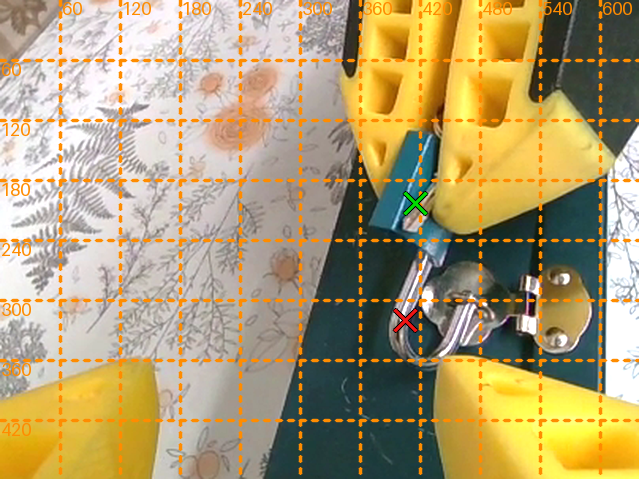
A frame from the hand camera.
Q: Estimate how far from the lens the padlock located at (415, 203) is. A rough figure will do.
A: 0.13 meters.
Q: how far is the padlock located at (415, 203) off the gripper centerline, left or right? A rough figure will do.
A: Right by 0.03 meters.
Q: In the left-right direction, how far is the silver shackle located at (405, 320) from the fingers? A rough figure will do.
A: Right by 0.03 meters.
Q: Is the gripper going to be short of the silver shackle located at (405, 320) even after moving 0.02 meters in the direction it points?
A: Yes.
